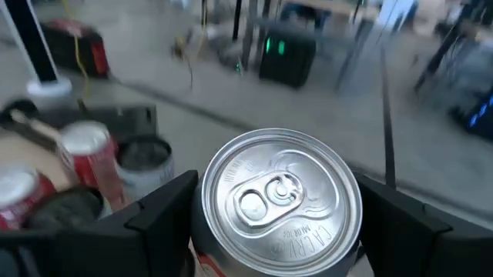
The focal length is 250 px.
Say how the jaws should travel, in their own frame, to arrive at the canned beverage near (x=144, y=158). Left 11.7 centimetres, then down 4.9 centimetres, then forward 13.2 centimetres
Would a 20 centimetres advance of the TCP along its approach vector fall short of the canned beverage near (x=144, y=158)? No
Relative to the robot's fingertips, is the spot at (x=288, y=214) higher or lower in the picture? Lower
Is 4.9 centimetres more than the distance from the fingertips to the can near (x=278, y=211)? Yes
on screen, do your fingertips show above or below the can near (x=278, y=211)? Above
